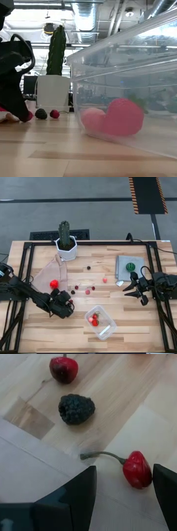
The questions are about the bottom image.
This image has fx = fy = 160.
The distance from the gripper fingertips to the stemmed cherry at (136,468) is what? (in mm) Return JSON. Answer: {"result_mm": 10}
